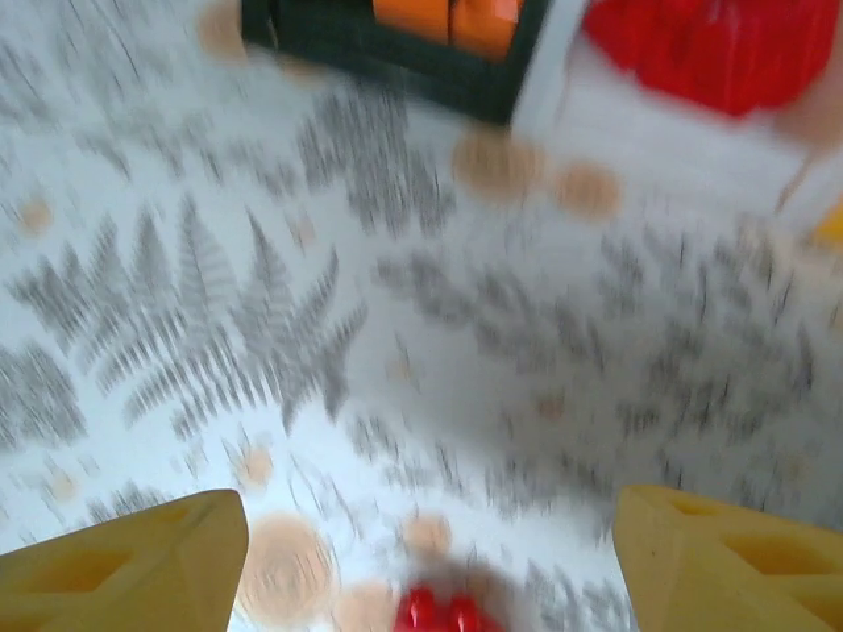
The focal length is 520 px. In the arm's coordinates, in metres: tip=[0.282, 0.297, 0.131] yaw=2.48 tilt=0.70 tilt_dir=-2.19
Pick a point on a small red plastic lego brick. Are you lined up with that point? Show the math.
Small red plastic lego brick: at (461, 608)
Where the gripper would land if lowered vertically: (438, 479)
Gap right in the image ≈ 0.007 m
Gap up in the image ≈ -0.043 m
Image right, in the arm's axes = (cos(yaw), sin(yaw)) = (cos(2.48), sin(2.48)) = (-0.789, 0.614)
Image up, in the arm's axes = (-sin(yaw), cos(yaw)) = (-0.614, -0.789)
Move = gap right × image right + gap up × image up = 0.007 × (-0.789, 0.614) + (-0.043) × (-0.614, -0.789) = (0.021, 0.038) m
Target = tip + move = (0.282, 0.297) + (0.021, 0.038) = (0.303, 0.335) m
Length of the move = √(0.021² + 0.038²) = 0.043 m
Lined up (within 0.02 m)? 0.043 ≥ 0.02, so no
